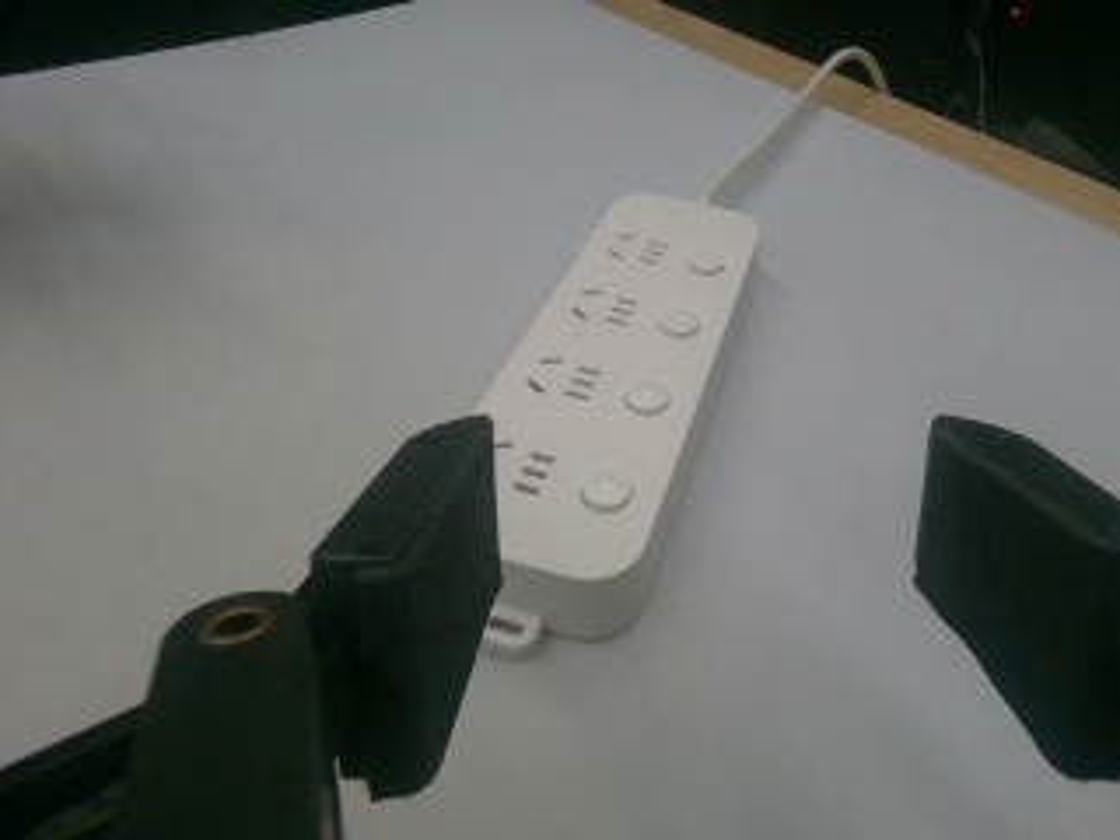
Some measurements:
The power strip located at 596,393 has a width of 0.068 metres.
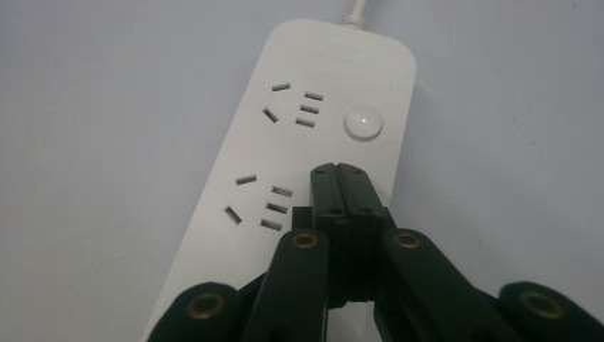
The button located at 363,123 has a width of 0.014 metres.
